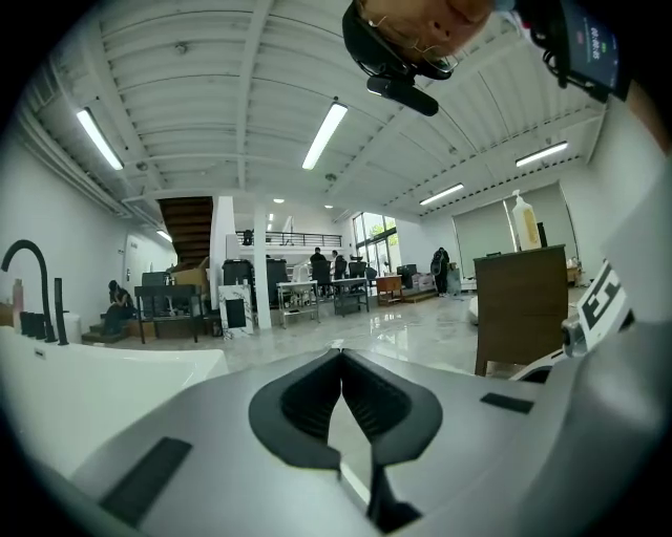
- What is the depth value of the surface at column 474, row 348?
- It's 42.5 inches away.
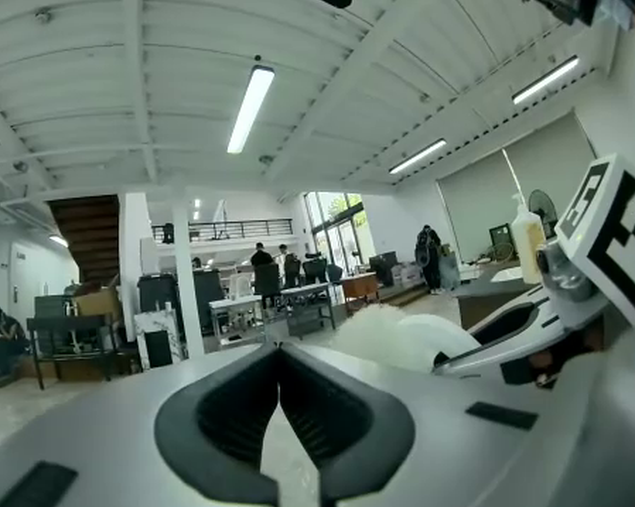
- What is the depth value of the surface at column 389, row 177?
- It's 200.8 inches away.
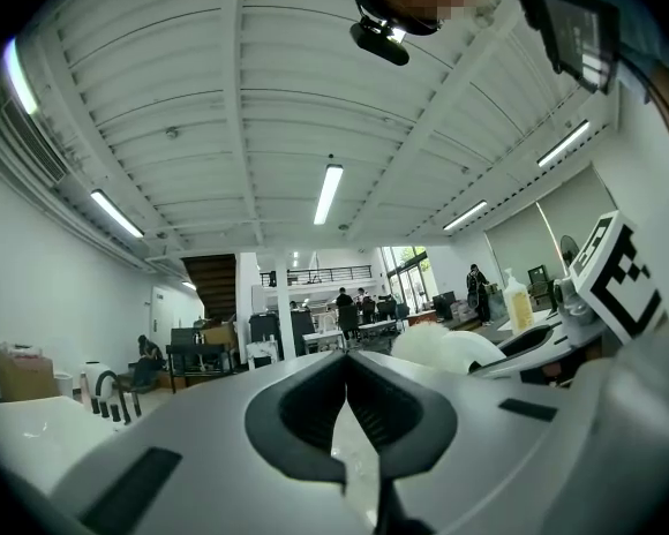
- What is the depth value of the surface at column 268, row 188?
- It's 91.3 inches away.
